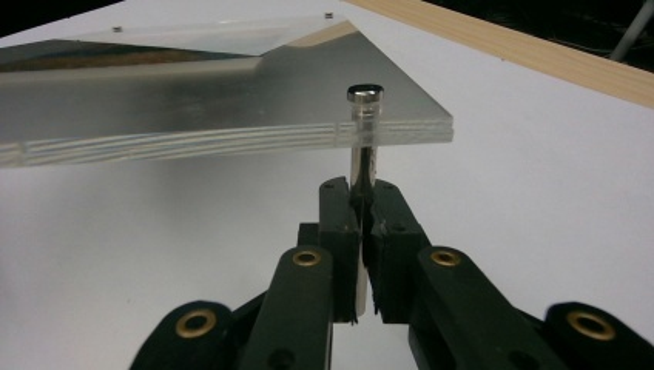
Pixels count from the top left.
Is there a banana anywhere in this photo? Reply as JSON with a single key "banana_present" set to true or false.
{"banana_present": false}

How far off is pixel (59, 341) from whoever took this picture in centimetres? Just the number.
15.3

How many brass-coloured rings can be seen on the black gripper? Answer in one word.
Four

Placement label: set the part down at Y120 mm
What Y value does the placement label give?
Y120 mm

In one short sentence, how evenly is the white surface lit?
The white surface is unevenly lit, with soft grey shading on the left.

